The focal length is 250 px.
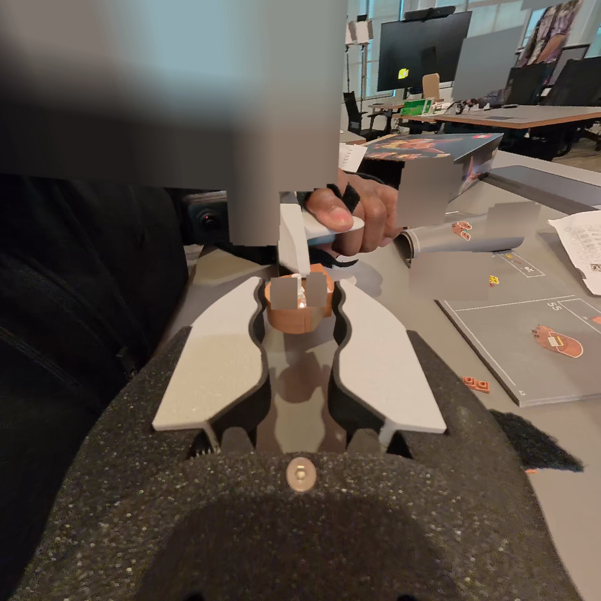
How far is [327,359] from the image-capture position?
22.3 centimetres

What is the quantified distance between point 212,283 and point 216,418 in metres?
0.30

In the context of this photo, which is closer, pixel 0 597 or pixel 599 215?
pixel 0 597

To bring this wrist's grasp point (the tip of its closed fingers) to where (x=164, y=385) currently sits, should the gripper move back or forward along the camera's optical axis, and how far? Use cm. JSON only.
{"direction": "back", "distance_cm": 7.3}

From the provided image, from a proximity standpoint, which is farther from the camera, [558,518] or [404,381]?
[558,518]

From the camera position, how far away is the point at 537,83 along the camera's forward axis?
286.9cm

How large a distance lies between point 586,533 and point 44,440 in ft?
0.94

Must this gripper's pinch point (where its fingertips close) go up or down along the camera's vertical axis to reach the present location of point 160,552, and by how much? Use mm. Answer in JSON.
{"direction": "down", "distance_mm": 50}

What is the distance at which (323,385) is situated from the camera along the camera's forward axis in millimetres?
203

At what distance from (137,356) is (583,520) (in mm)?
314

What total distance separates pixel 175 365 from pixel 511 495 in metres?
0.09

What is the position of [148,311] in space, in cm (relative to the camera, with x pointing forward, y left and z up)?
(25.2, 15.2, -1.1)

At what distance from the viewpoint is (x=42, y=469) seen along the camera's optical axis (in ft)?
0.46

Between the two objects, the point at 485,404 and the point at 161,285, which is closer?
the point at 485,404

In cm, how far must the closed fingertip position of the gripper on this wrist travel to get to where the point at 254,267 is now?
23.6

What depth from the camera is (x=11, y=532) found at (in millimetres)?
123

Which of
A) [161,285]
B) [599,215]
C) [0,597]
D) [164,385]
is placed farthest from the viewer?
[599,215]

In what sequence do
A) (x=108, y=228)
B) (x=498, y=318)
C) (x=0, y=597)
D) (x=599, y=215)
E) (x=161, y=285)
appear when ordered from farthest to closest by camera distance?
(x=599, y=215) → (x=161, y=285) → (x=498, y=318) → (x=108, y=228) → (x=0, y=597)

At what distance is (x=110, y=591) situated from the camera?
3.7 cm

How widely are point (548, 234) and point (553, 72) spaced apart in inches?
157.30

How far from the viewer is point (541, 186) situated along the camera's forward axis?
47.0 centimetres

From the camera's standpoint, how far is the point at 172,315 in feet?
0.98

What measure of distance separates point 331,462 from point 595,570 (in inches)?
6.56

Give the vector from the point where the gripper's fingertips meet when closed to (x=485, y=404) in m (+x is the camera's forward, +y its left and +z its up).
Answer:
(0.032, -0.130, -0.082)

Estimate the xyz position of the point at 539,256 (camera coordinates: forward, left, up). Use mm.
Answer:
(299, -284, 52)

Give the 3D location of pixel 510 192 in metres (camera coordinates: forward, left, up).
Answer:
(0.464, -0.386, 0.198)

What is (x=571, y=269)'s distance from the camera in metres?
0.28
